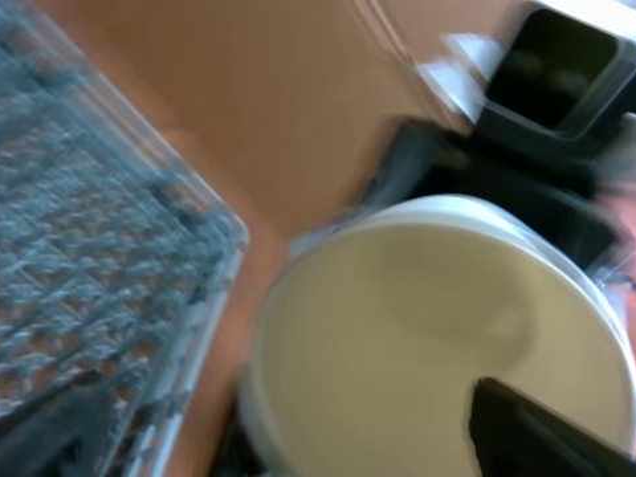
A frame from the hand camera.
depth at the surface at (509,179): 0.19 m
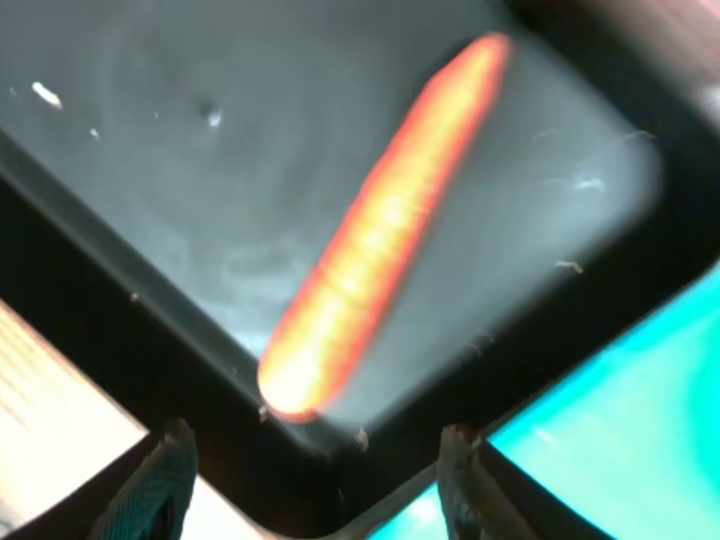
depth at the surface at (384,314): 0.18 m
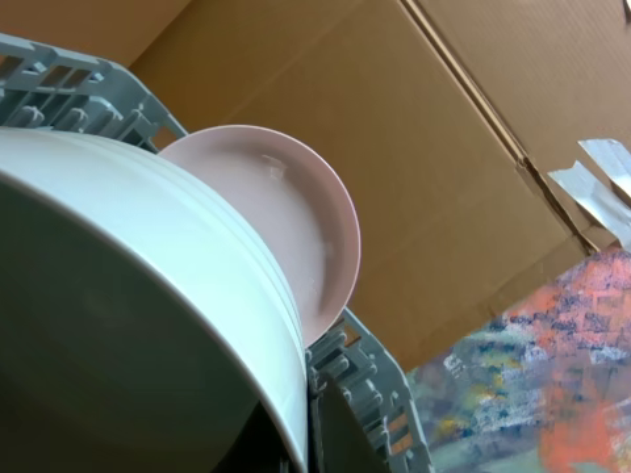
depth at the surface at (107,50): 0.62 m
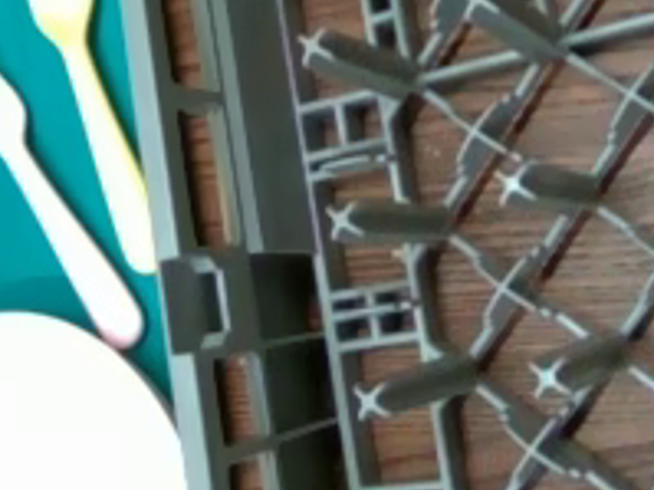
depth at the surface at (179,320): 0.33 m
